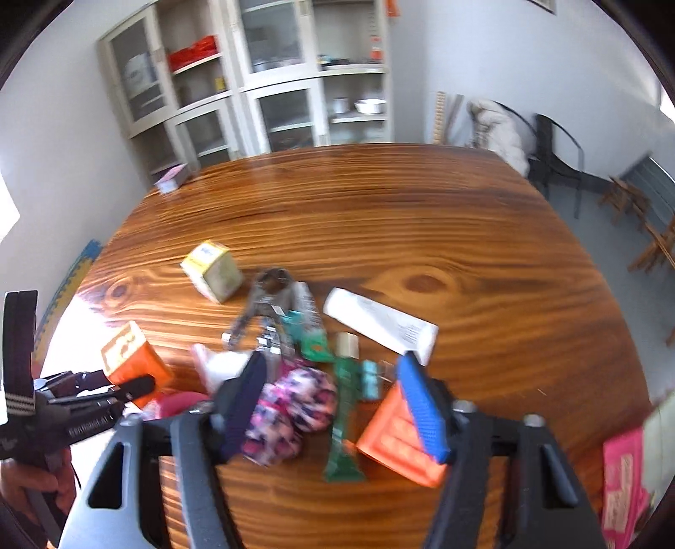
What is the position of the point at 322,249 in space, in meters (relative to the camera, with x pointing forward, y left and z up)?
(0.319, 0.012, 0.047)

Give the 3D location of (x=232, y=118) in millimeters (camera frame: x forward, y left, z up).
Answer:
(1156, 559, 952)

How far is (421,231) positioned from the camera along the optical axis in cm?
32.5

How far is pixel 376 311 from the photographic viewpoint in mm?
228

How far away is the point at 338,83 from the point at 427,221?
1.44 meters

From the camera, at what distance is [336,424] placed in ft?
0.58

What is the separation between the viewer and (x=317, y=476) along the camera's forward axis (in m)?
0.16

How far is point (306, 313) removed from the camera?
9.59 inches

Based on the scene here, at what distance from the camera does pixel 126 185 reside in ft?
3.77

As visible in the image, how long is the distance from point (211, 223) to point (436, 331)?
1.236 feet

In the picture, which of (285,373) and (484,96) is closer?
(285,373)

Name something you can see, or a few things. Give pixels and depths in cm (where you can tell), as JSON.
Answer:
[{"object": "pink container", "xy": [625, 477]}, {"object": "smaller orange cube", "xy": [401, 444], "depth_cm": 13.1}, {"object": "green flat packet", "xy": [345, 422], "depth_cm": 17.6}, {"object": "large orange cube", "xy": [131, 359], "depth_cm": 16.2}]

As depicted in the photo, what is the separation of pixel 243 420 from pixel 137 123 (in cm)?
181.4

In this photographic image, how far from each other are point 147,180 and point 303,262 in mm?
1718

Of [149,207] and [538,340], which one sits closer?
[538,340]

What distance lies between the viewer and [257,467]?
0.548 ft

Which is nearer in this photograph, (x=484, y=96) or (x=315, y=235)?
(x=315, y=235)

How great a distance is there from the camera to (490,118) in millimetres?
1140
